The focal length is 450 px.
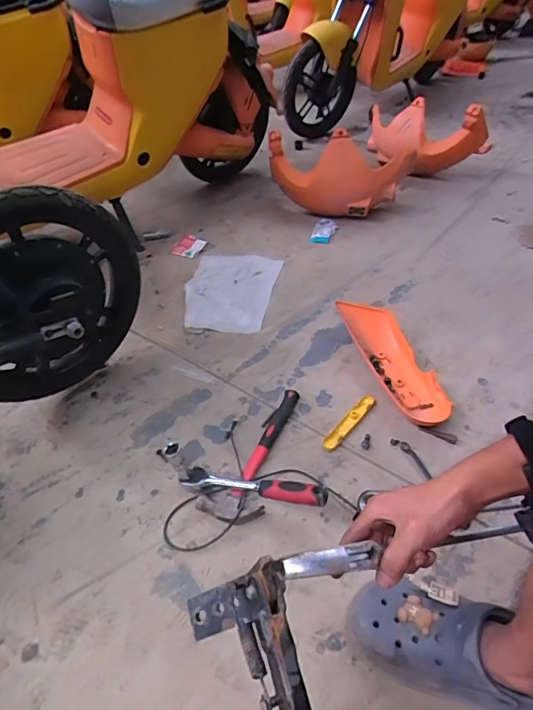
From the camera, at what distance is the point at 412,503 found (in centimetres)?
41.2

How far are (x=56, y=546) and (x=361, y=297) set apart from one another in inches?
32.73

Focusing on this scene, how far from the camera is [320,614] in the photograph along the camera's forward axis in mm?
583

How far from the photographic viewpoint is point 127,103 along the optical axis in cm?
117.8

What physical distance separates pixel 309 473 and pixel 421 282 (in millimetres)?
648

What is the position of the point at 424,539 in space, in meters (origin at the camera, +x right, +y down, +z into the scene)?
(0.134, 0.157, 0.381)

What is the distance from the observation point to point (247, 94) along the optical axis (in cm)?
138.8

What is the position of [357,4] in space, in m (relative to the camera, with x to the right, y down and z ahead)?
(0.392, -1.516, 1.944)

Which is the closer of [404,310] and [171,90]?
[404,310]

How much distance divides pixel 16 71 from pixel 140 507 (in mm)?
1495

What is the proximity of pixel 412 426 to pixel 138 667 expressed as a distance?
0.546m

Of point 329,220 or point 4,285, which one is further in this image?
point 329,220

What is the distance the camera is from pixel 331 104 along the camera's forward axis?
2.160 metres

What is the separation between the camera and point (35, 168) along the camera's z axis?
1.236 m

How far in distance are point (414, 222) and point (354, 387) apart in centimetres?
76.9

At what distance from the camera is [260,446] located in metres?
0.760

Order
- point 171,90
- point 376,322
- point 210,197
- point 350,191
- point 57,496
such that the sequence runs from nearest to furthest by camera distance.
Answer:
1. point 57,496
2. point 376,322
3. point 171,90
4. point 350,191
5. point 210,197

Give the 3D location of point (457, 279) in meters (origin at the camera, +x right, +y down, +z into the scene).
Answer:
(0.485, -0.193, 1.143)

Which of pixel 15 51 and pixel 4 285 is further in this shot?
pixel 15 51

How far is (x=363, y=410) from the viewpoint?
2.720ft

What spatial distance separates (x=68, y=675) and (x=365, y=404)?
598mm

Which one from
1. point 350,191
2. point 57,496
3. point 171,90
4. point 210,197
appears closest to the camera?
point 57,496

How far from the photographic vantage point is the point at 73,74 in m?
1.556
